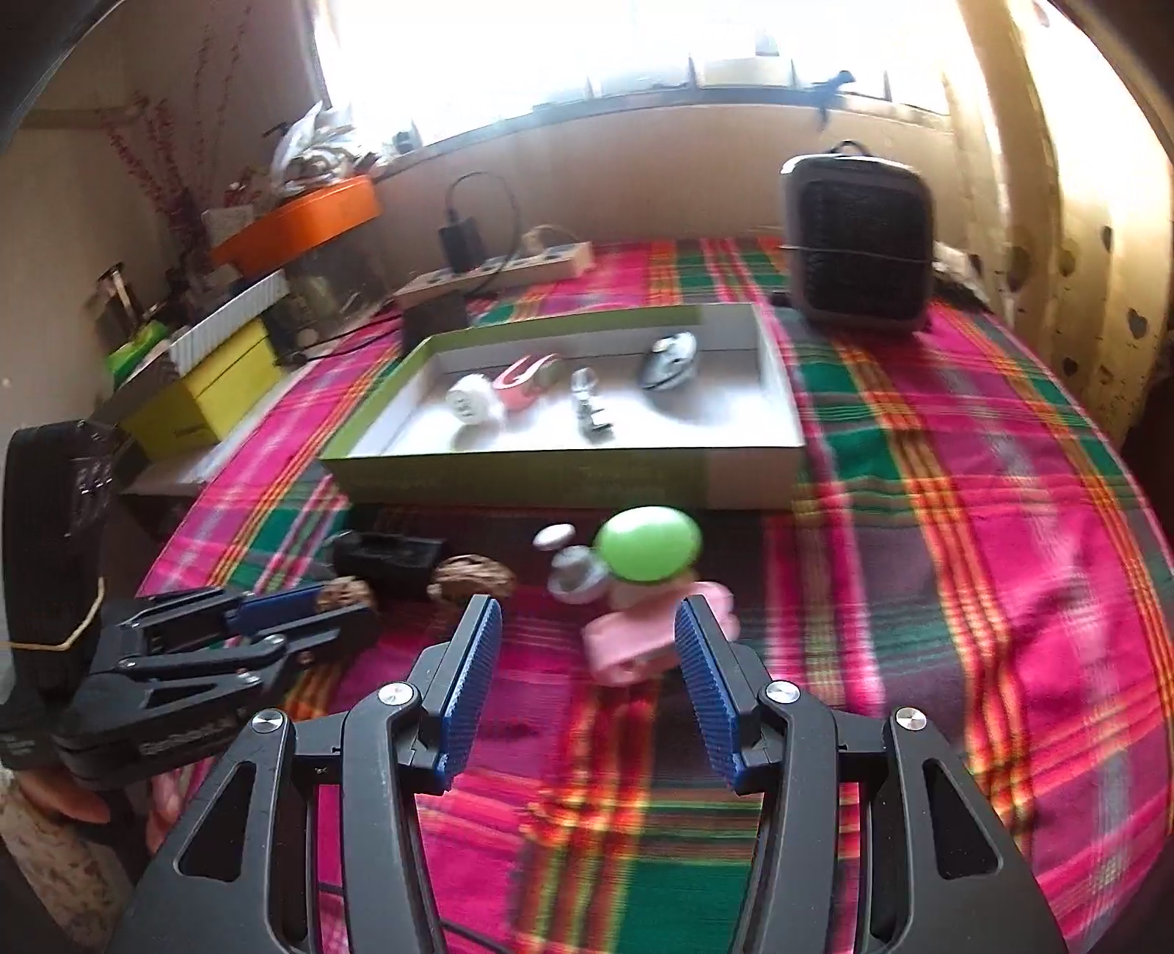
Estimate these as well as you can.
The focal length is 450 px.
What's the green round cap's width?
roughly 3.6 cm
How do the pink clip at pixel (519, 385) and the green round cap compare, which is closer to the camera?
the green round cap
